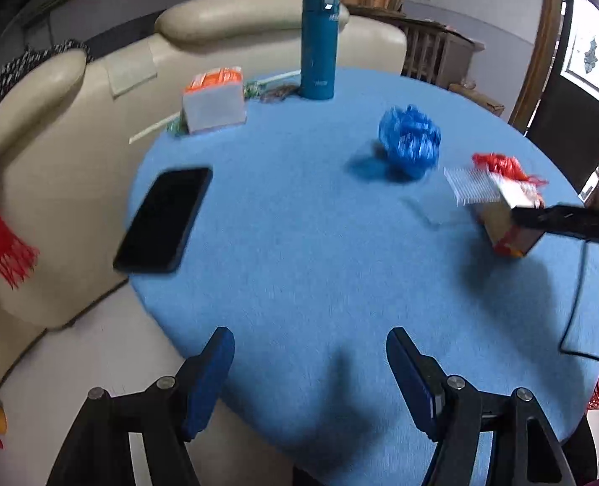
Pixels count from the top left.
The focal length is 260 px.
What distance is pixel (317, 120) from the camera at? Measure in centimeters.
Depth: 37.8 cm.
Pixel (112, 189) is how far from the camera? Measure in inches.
Around 20.7 in.
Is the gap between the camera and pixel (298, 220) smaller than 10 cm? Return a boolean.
false
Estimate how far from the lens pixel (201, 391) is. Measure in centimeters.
It's about 6.7 cm away.
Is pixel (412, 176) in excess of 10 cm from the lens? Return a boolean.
true
